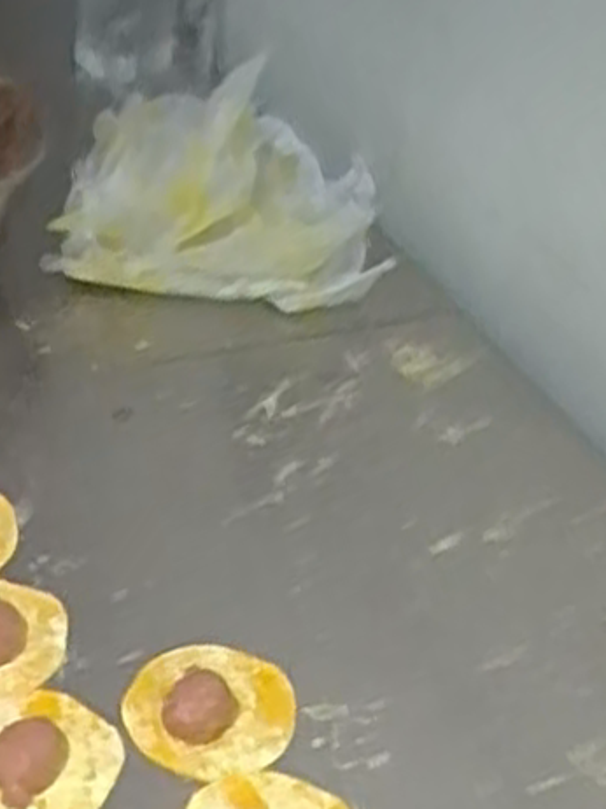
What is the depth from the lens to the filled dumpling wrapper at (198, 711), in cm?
63.1
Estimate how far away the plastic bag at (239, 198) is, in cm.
93.5
